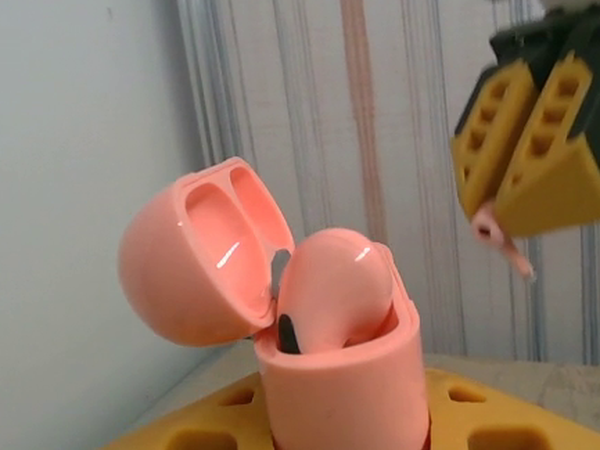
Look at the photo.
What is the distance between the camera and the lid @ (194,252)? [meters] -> 0.068 meters
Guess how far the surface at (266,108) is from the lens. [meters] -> 0.846 meters
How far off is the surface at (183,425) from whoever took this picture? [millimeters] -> 74 millimeters
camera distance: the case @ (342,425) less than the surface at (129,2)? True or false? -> true
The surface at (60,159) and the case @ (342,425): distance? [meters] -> 0.719 meters
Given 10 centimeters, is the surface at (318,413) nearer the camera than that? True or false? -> true
